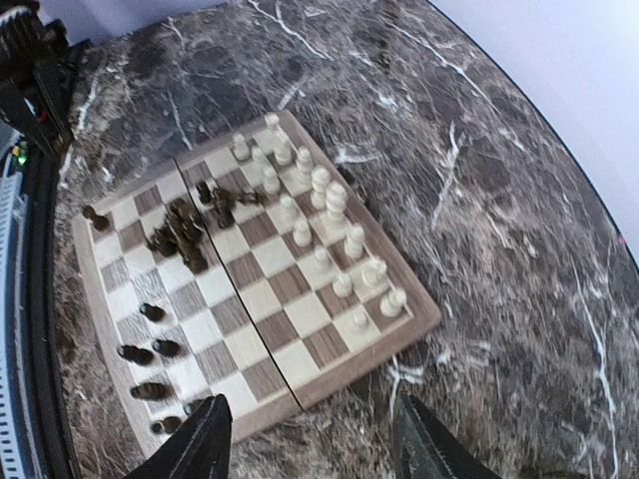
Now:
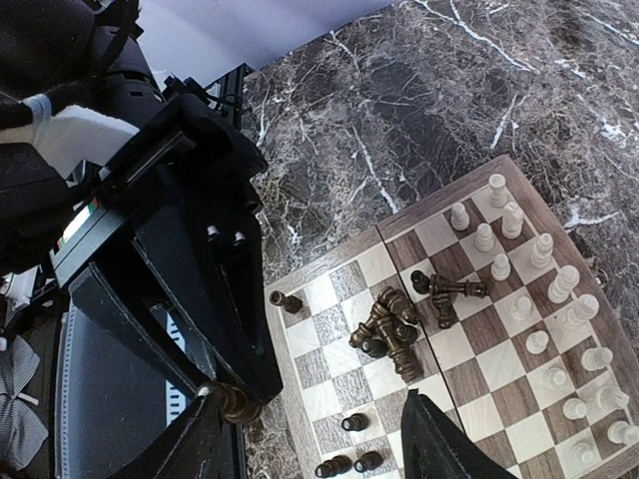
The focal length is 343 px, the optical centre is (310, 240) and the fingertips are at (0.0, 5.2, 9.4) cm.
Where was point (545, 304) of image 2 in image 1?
[312, 212]
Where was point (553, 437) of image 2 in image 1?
[329, 314]
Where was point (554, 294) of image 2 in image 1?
[316, 200]
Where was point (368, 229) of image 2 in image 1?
[168, 162]
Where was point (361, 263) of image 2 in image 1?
[160, 187]
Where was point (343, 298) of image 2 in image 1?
[144, 215]
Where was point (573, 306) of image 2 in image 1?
[329, 204]
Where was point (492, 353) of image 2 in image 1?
[266, 248]
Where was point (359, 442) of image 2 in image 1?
[157, 334]
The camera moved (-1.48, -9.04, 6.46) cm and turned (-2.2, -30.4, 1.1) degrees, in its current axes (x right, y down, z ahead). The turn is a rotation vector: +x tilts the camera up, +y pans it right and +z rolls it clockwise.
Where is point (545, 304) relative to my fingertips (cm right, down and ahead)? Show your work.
In image 1: (312, 212)
Lens distortion: too large to triangulate
Estimated depth ≈ 21.4 cm
Right of the camera ≈ 17.8 cm
Down from the camera ≈ 4.9 cm
From the fingertips = (right, down, depth) - fingertips = (17.8, 4.9, 21.4) - (0.0, 5.2, 9.4) = (17.8, -0.3, 12.0) cm
Between the fingers? no
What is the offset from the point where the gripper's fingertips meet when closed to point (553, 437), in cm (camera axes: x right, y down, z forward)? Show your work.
In image 1: (329, 314)
Lens distortion: too large to triangulate
Estimated depth ≈ 17.3 cm
Right of the camera ≈ 17.4 cm
Down from the camera ≈ 14.1 cm
From the fingertips = (right, down, depth) - fingertips = (17.4, 14.1, 17.3) - (0.0, 5.2, 9.4) = (17.4, 8.9, 7.9) cm
Between the fingers? no
